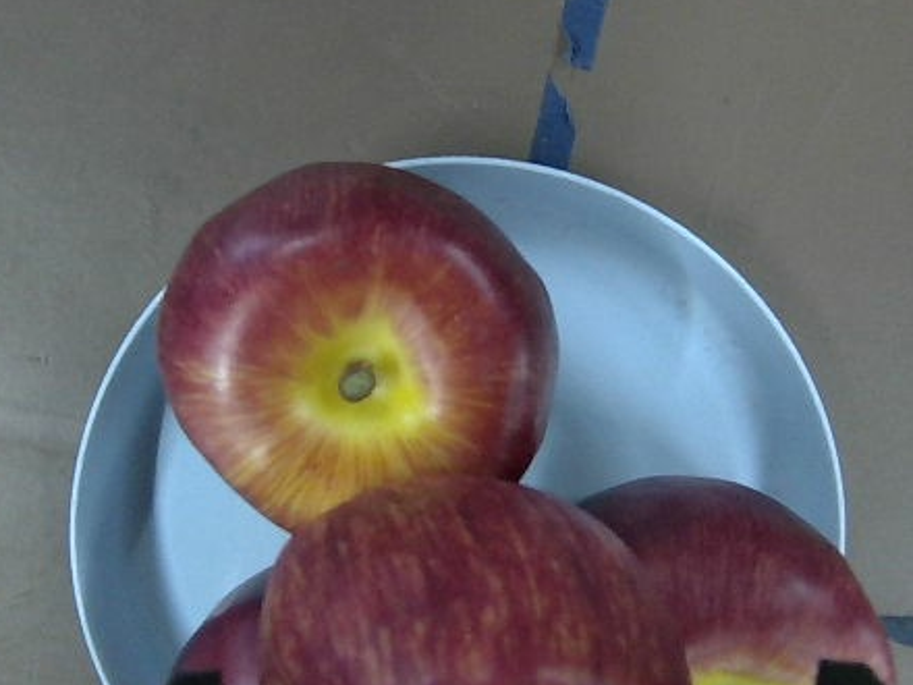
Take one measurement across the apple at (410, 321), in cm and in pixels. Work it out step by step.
True size ~ 7.2 cm
Opposite edges: (162, 377), (547, 291)
Apparent size = sqrt((547 - 162)**2 + (377 - 291)**2) = 394 px
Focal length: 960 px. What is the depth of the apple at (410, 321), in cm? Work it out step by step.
Depth = focal length * true size / apparent size = 960 * 7.2 / 394 = 17.5 cm
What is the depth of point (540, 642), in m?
0.120
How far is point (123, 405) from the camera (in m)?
0.229
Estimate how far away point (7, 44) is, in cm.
23.3
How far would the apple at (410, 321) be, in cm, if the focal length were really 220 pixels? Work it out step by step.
Depth = focal length * true size / apparent size = 220 * 7.2 / 394 = 4.0 cm
